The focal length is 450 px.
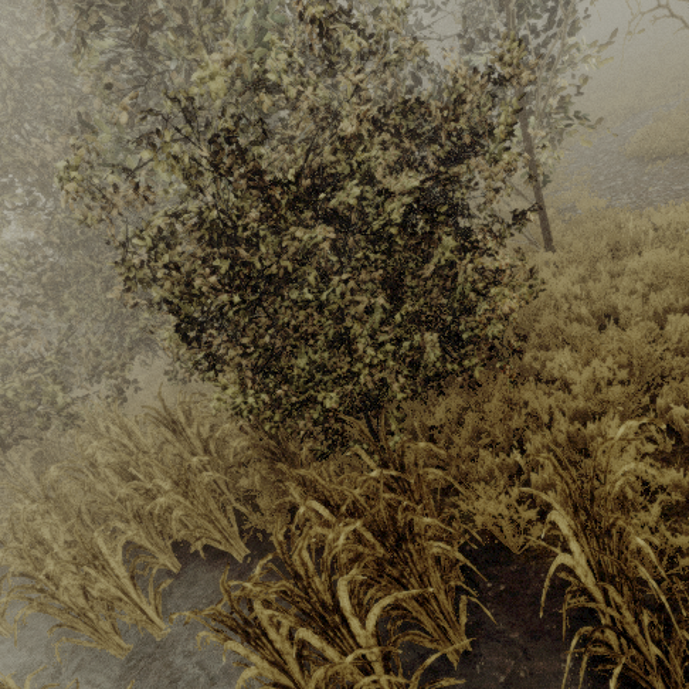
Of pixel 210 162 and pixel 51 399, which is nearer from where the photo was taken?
pixel 210 162

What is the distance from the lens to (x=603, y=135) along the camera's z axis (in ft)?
54.1

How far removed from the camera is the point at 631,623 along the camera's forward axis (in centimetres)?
231

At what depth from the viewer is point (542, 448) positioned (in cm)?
458

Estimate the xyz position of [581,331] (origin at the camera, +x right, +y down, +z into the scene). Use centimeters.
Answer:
(305, -15, 582)

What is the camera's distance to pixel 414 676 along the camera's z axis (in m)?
2.65

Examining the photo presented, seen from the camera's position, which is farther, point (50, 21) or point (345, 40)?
point (50, 21)

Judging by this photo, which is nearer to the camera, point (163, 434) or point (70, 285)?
point (163, 434)

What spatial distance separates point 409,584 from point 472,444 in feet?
7.98

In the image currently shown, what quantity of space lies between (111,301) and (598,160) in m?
13.9

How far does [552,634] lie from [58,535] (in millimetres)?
5319

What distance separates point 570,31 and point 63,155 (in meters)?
9.31

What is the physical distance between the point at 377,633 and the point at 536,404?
2.85 meters

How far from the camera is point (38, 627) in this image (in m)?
5.80

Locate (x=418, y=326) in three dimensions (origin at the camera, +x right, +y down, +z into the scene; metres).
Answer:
(0.86, -0.18, 5.22)

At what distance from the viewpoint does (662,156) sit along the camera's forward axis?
11630 millimetres

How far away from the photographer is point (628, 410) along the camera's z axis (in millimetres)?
4519

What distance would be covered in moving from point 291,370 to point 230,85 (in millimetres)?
3251

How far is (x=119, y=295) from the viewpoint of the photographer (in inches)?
187

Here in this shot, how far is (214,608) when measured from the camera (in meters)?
2.67

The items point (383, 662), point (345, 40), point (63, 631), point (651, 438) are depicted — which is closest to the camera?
point (383, 662)

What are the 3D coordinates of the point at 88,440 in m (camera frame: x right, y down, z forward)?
(-4.14, 1.58, 7.30)

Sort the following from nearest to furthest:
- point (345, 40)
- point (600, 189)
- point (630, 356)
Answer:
1. point (345, 40)
2. point (630, 356)
3. point (600, 189)
